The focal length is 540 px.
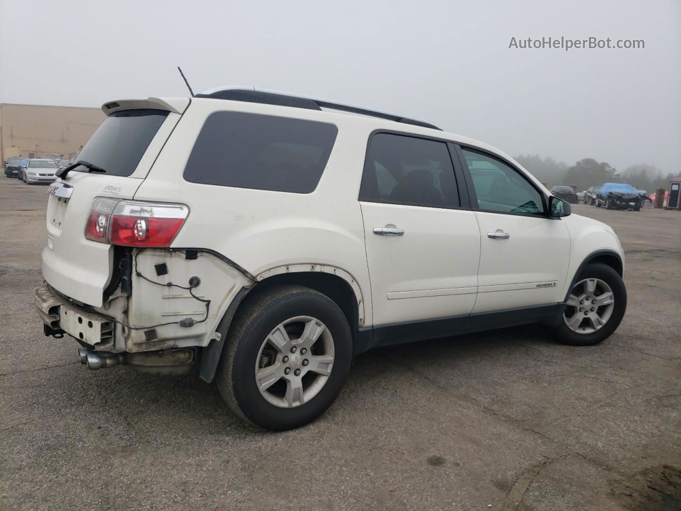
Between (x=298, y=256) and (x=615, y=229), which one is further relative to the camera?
(x=615, y=229)

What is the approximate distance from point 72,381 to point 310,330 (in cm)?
178

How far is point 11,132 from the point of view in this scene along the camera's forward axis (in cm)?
6650

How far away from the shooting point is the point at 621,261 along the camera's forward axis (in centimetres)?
505

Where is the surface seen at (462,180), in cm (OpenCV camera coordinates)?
(90, -55, 397)

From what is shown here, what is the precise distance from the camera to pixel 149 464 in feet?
8.79

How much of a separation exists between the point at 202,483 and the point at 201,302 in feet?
2.82

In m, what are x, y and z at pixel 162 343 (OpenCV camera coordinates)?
(-0.89, 0.44, 2.70)

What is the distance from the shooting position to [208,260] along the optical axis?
273 centimetres

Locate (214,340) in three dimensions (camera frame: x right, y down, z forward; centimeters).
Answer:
(-66, 44, 283)

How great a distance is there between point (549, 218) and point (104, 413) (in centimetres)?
361

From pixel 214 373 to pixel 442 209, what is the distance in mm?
1891

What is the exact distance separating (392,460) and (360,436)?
30 cm

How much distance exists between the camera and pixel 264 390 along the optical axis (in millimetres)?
2963

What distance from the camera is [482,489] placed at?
8.50ft

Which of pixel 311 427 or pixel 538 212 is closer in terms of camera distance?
pixel 311 427

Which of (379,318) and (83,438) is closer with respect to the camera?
(83,438)

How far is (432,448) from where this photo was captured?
2953mm

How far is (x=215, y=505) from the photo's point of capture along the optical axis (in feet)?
7.84

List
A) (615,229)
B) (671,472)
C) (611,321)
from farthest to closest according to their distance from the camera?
(615,229), (611,321), (671,472)

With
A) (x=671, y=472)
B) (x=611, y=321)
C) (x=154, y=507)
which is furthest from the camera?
(x=611, y=321)

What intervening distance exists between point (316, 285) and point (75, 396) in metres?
1.68

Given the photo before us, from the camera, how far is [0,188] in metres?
26.6
